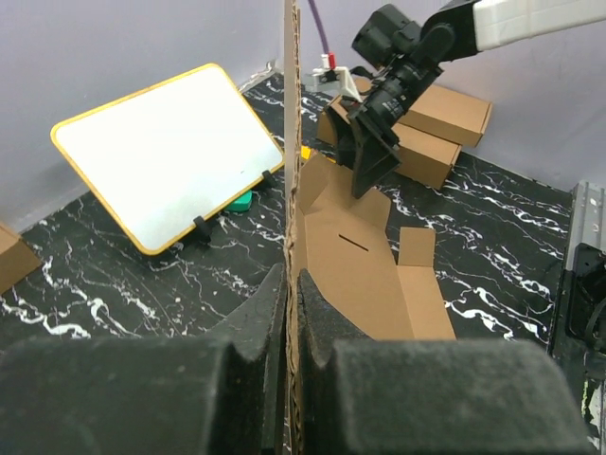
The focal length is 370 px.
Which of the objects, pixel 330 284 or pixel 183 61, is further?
pixel 183 61

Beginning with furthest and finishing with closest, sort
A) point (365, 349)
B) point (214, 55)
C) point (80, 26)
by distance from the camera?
point (214, 55) > point (80, 26) > point (365, 349)

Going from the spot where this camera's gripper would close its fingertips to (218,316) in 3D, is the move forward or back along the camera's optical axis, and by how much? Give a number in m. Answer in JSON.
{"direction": "forward", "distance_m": 0.330}

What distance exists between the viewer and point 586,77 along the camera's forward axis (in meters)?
0.634

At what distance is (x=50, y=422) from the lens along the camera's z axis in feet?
0.096

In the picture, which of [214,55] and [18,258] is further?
[214,55]

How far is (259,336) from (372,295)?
40.4 cm

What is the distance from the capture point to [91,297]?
1.568 feet

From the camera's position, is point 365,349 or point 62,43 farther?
point 62,43

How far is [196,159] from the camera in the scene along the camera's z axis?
0.566 metres

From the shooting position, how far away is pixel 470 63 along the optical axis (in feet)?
2.343

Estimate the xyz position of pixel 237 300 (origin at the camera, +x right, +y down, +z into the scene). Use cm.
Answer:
(-7.9, 9.4, 49.7)

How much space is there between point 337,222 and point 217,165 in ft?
0.707

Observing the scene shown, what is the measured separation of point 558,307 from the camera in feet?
1.770

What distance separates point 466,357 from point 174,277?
514mm

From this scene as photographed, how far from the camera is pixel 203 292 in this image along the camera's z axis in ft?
1.639

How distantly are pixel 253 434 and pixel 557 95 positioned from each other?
32.66 inches

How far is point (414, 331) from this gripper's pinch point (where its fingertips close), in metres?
0.385

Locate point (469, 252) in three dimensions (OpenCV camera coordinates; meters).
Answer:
(0.278, 0.036, 0.594)

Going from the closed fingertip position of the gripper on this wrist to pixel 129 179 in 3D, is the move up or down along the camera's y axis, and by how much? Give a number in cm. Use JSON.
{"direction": "up", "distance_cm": 8.8}

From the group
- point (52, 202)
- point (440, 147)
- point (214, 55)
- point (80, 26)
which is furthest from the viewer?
point (214, 55)

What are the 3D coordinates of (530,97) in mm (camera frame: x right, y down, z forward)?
(444, -251, 694)

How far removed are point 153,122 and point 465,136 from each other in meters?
0.531

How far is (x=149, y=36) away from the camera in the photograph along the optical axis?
611 millimetres

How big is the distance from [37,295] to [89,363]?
546 mm

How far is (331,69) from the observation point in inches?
18.49

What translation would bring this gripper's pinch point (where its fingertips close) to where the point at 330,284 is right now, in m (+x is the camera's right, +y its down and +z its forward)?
(0.041, 0.043, 0.272)
